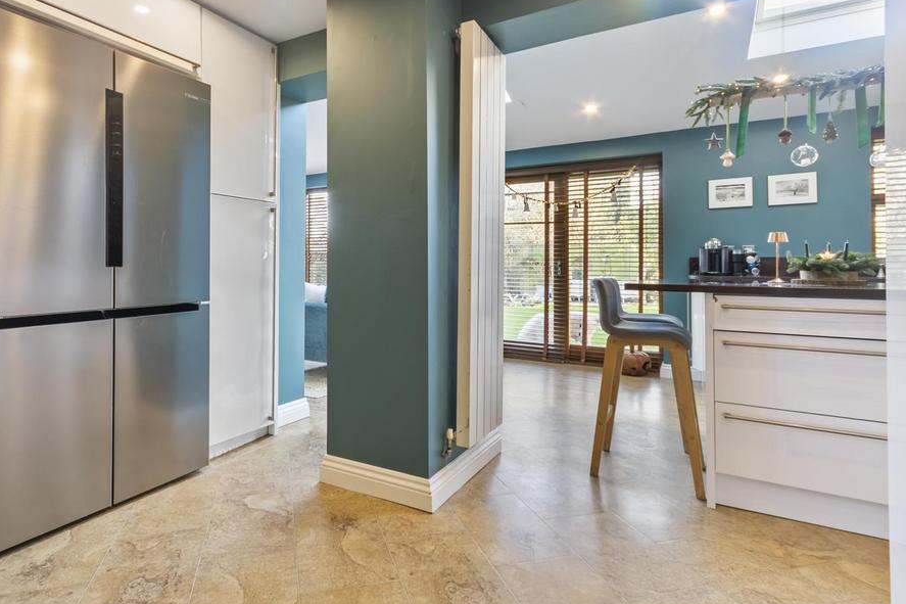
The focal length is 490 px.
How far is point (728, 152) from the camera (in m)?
2.734
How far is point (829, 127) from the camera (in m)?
2.303
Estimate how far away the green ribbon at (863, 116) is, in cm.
210.9
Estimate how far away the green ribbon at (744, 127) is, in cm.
230.7
